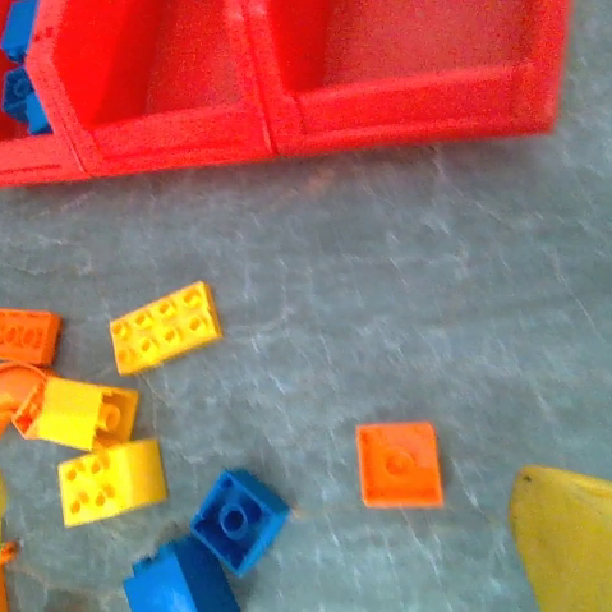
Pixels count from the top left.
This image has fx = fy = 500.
Which side of the yellow block @ (111, 482) is the inner side, facing the blue brick @ (14, 44), in the image, right or left?
Answer: Left.
If the blue lego @ (242, 516) tows the blue brick @ (14, 44) behind it, which way is the pair heading in the image, left or right?
Answer: Right.
As the camera sees it, are both 'the gripper isn't right of the yellow block @ (111, 482)' and 'the yellow block @ (111, 482) isn't left of the gripper' true?
Answer: No.
A gripper starting at the camera moves straight at a fixed speed. Which of the blue brick @ (14, 44) or the blue lego @ (242, 516) takes more time to reach?
Answer: The blue brick.
